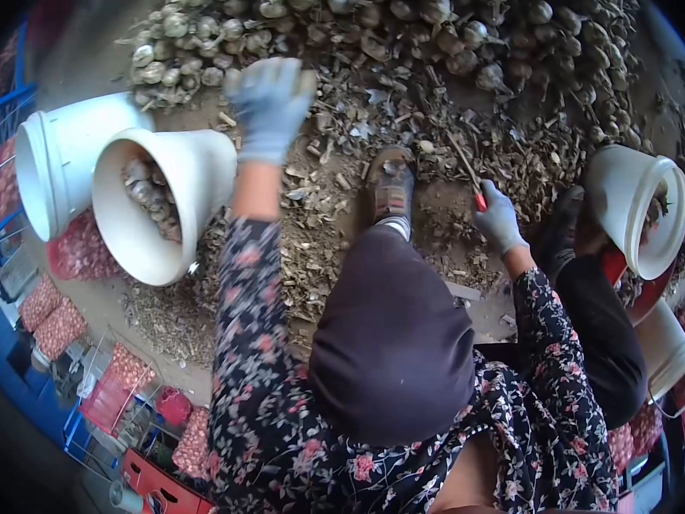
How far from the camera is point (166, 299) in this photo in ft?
2.819

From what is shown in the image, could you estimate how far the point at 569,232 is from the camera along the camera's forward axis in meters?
0.425

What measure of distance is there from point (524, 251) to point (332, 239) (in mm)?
417

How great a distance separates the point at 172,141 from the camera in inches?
13.07

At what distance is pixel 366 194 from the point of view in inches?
20.58

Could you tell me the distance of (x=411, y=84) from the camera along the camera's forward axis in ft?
1.298

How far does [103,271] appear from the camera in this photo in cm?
84.4

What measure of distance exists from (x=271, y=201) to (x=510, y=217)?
0.377 metres

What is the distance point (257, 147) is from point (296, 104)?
0.075 metres

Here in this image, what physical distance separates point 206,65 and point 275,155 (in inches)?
13.65

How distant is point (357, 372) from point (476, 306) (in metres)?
0.639

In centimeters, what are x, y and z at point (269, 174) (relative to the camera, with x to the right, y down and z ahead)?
(-9.3, -10.6, 31.6)

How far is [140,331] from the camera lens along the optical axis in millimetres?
1058

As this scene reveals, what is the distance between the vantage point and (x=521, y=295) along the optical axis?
1.067 feet

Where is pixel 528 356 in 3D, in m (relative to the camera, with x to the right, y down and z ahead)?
(0.266, 0.139, 0.288)

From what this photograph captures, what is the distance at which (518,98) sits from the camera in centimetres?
35.8

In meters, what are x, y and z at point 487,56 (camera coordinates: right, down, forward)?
(0.256, -0.360, 0.311)
